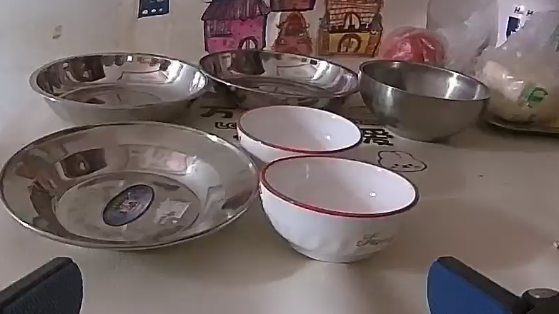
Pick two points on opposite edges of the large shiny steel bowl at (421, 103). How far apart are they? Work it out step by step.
True size ≈ 11.0 cm
Edge pixels: (359, 90), (481, 114)
Size in the image = √((481 − 359)² + (114 − 90)²) = 124 px
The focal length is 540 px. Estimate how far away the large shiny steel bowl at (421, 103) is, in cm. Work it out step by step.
Distance from the camera = focal length × true size / size in the image = 540 × 11.0 / 124 = 47.9 cm
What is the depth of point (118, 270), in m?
0.26
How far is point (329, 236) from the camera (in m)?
0.25
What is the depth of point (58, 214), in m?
0.28
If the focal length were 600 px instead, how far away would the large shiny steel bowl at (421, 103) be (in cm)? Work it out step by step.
Distance from the camera = focal length × true size / size in the image = 600 × 11.0 / 124 = 53.2 cm
